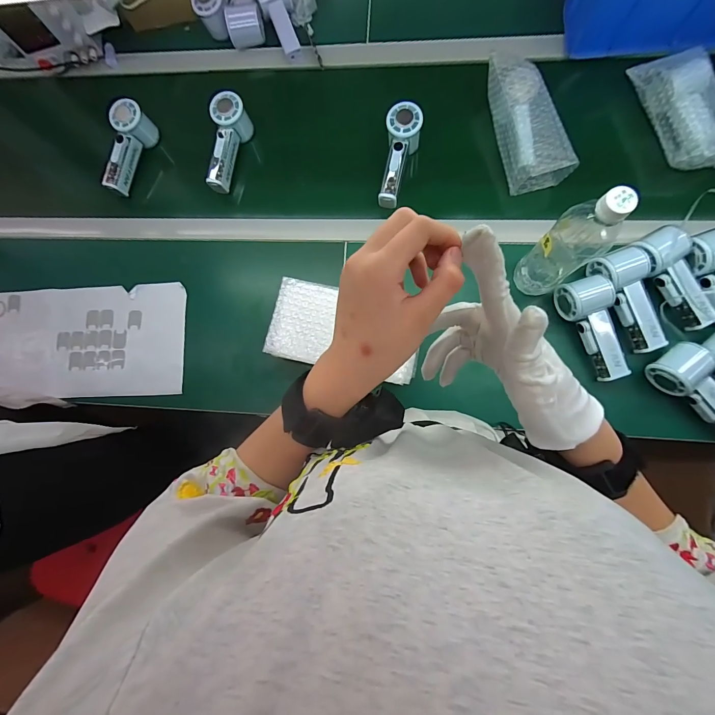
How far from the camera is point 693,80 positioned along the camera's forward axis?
518mm

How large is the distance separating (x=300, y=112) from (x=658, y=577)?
886 millimetres

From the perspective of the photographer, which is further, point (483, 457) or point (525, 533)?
point (483, 457)

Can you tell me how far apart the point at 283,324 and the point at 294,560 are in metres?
0.423

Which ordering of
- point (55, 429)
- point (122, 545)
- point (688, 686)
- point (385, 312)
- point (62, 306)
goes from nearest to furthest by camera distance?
point (688, 686) → point (385, 312) → point (122, 545) → point (55, 429) → point (62, 306)

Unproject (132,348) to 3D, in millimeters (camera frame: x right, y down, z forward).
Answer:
(-395, -17, 614)

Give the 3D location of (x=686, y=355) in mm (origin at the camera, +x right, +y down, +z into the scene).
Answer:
(454, -3, 483)

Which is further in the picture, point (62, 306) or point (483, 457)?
point (62, 306)

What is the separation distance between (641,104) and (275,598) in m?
0.839

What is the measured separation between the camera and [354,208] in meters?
0.836

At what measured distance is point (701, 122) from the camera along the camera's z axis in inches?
20.57

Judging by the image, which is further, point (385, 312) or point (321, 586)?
point (385, 312)

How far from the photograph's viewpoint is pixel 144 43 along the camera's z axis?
2.345 feet

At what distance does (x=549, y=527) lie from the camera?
160mm

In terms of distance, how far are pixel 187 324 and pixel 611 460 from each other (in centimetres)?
60.9

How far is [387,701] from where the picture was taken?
114 mm

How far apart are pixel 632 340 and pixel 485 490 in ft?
1.612

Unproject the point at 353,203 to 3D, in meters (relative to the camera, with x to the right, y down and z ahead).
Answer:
(-0.009, -0.365, 0.832)

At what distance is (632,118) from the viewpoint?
1.950 ft

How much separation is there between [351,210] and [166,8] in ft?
1.638

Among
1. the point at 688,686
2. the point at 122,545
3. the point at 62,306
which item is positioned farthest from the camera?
the point at 62,306

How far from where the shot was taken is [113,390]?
60.4cm

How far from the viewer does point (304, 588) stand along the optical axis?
0.459 ft
